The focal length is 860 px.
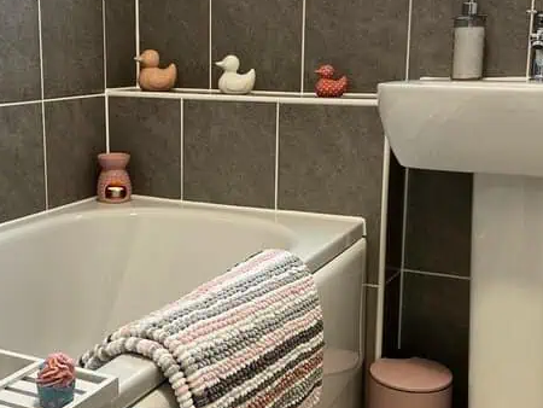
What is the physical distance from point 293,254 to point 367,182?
0.39 metres

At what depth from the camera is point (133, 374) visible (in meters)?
1.02

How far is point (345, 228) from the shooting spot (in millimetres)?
1850

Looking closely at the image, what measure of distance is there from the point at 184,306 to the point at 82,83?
1047 millimetres

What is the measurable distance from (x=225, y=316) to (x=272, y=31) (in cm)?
108

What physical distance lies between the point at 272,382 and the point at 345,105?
819 mm

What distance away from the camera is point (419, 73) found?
199 centimetres

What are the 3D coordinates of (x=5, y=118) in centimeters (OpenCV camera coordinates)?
(-58, -19, 182)

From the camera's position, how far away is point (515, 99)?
4.85ft

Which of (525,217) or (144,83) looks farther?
(144,83)

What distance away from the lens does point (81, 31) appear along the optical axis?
2059 millimetres

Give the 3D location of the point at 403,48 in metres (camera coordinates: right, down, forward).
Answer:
(0.30, -0.36, 2.00)

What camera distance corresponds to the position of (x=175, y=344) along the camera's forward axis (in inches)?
42.9

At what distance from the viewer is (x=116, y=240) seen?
2029 millimetres

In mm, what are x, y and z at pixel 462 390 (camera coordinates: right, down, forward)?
(456, 447, 2099)

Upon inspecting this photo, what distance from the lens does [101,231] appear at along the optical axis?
201 centimetres

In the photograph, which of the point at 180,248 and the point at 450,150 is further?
the point at 180,248

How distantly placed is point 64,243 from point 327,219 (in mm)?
603

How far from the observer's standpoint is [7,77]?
5.98ft

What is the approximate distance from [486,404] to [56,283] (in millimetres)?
959

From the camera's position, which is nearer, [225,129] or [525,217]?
[525,217]
